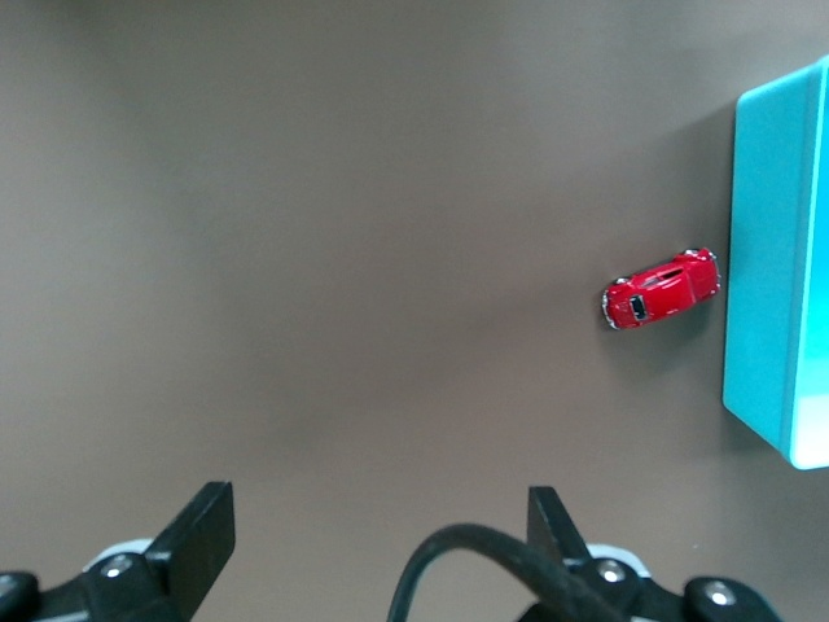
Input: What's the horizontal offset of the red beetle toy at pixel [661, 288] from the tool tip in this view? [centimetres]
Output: Close to 19.8 centimetres to the right.
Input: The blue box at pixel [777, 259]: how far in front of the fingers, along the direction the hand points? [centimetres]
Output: About 19.7 centimetres, forward only.
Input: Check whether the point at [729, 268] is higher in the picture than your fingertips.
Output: Yes.
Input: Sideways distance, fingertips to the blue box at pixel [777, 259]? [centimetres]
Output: Roughly 26.9 centimetres to the right.
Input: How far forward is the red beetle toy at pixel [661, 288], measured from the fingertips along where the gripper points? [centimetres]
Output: I'd say 22.2 centimetres.
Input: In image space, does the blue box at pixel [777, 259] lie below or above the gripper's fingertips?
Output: The blue box at pixel [777, 259] appears above the gripper's fingertips in the picture.
